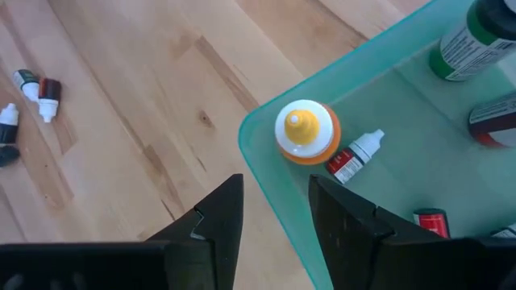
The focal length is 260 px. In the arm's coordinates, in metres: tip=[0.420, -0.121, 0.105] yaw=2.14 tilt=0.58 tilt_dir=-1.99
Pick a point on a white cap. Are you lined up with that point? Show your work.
White cap: at (364, 145)
Spot straight below the gripper: (315, 181)
Error right in the picture ≈ 0.038 m
Error up in the picture ≈ 0.027 m
Picture right, in the arm's axes = (cos(yaw), sin(yaw)) = (cos(2.14), sin(2.14)) = (-0.539, 0.842)
Picture up, in the arm's axes = (-sin(yaw), cos(yaw)) = (-0.842, -0.539)
Move = error right × picture right + error up × picture up = 0.038 × (-0.539, 0.842) + 0.027 × (-0.842, -0.539) = (-0.043, 0.017) m
Goal = tip + move = (0.420, -0.121) + (-0.043, 0.017) = (0.377, -0.104) m
Distance to move = √((-0.043)² + 0.017²) = 0.046 m
Lined up (within 0.02 m)? 0.046 ≥ 0.02, so no
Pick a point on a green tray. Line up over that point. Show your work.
Green tray: at (430, 169)
Spot straight below the gripper: (315, 181)
Error right in the picture ≈ 0.084 m
Error up in the picture ≈ 0.009 m
Picture right, in the arm's axes = (cos(yaw), sin(yaw)) = (cos(2.14), sin(2.14)) = (-0.539, 0.842)
Picture up, in the arm's axes = (-sin(yaw), cos(yaw)) = (-0.842, -0.539)
Move = error right × picture right + error up × picture up = 0.084 × (-0.539, 0.842) + 0.009 × (-0.842, -0.539) = (-0.053, 0.066) m
Goal = tip + move = (0.420, -0.121) + (-0.053, 0.066) = (0.367, -0.055) m
Distance to move = √((-0.053)² + 0.066²) = 0.085 m
Lined up before moving (within 0.02 m)? 0.085 ≥ 0.02, so no
